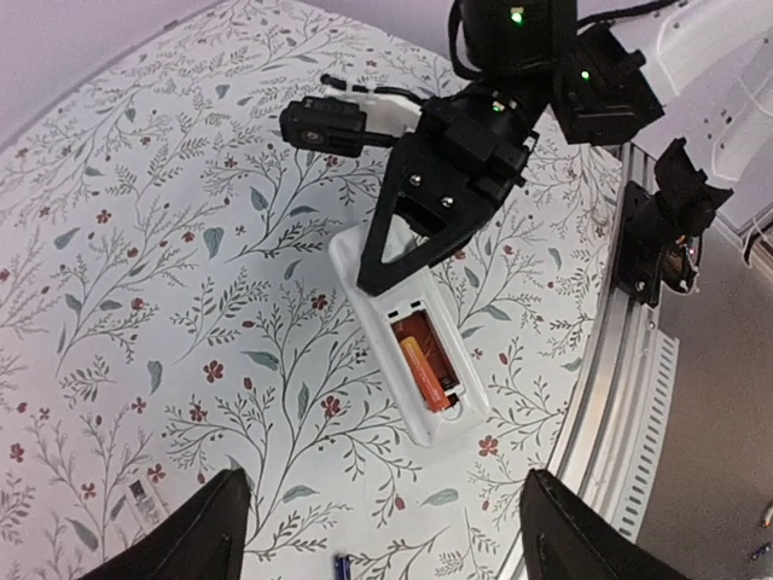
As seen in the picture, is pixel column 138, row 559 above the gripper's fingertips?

No

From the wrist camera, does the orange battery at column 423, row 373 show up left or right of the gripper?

Right

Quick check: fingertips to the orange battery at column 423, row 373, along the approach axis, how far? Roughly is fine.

11 cm

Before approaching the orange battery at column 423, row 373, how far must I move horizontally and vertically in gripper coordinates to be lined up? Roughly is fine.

2 cm right, then 4 cm down

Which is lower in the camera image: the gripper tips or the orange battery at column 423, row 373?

The gripper tips

